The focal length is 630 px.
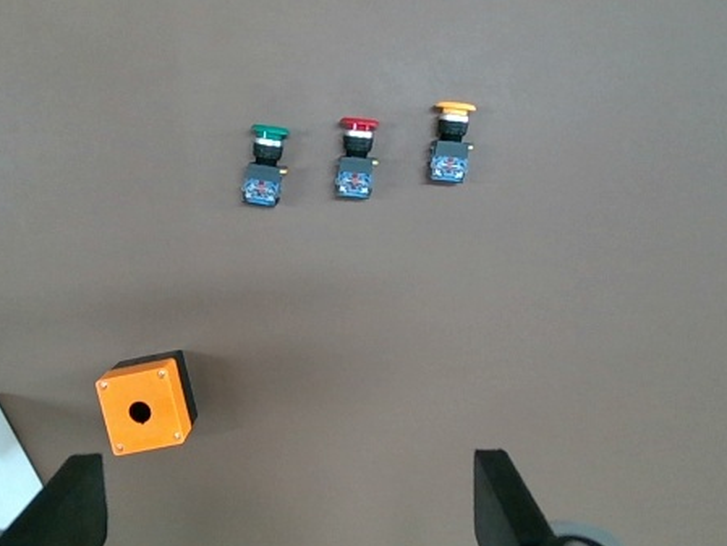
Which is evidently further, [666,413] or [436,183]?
[666,413]

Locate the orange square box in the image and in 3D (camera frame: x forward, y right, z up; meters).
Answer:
[146, 405], at (0.612, -0.213, -0.130)

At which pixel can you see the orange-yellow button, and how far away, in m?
(452, 140), 0.613 m

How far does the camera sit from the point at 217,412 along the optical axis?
26.29 inches

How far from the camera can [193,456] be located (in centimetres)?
67.5

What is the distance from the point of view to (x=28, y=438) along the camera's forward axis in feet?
2.174

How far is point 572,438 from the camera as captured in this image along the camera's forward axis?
2.250ft

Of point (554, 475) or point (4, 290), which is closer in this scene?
point (4, 290)

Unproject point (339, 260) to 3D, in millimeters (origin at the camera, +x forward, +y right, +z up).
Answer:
(646, -26, 14)

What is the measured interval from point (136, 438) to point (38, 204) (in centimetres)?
25.8

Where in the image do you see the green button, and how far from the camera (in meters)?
[266, 161], 0.612 meters

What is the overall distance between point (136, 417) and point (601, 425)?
0.478 metres

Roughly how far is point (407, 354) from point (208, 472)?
0.249 metres

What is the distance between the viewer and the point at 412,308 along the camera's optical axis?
2.154 feet

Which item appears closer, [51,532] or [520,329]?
[51,532]

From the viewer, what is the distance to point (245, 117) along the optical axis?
0.618 m

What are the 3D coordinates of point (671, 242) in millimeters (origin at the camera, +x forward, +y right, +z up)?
(655, 314, 32)

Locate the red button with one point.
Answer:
(357, 156)

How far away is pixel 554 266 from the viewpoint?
654mm

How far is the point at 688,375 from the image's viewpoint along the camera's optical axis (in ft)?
2.226

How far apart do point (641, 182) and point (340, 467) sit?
0.431 meters
